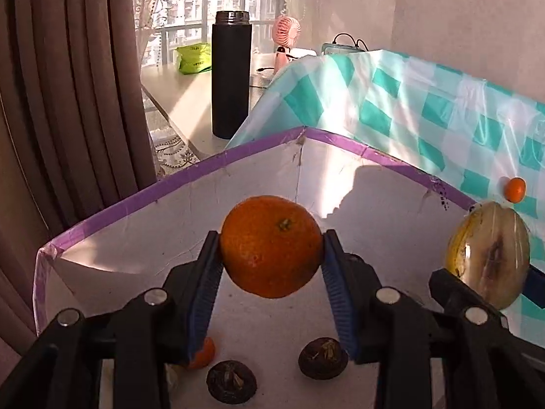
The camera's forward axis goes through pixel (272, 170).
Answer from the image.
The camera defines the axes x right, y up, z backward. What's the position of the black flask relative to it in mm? [-70, 144, -477]
